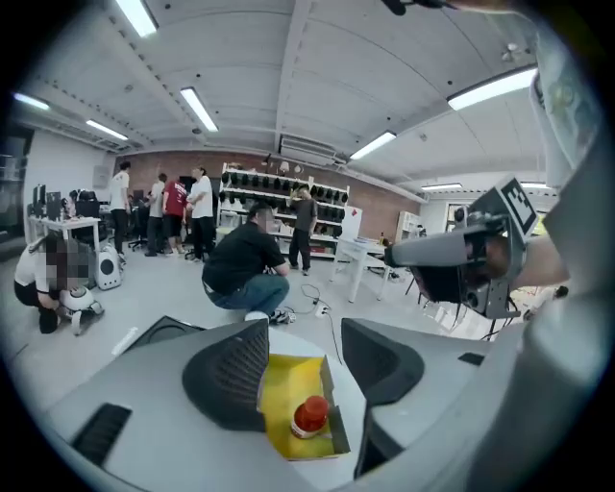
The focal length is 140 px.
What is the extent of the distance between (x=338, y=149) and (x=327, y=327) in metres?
3.65

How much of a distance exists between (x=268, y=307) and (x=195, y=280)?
4.671ft

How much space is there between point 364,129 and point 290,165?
2.02 metres

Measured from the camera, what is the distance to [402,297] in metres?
2.16

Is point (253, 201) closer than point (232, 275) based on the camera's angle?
No

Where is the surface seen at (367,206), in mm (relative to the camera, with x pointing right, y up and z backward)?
(1879, 1259, -4299)

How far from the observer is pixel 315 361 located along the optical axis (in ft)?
0.87

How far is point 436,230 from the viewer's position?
4363mm

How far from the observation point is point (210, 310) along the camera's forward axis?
4.190 feet

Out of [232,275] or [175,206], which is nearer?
[232,275]

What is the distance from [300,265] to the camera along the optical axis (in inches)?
123.53

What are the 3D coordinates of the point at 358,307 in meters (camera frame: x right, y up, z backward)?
(0.684, -0.819, -1.804)

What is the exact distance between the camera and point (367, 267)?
12.043 ft

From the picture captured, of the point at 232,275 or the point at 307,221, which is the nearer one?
the point at 232,275

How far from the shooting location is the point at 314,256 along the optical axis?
3.94 metres

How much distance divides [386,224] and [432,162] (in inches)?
95.38

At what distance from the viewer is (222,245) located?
3.244 feet
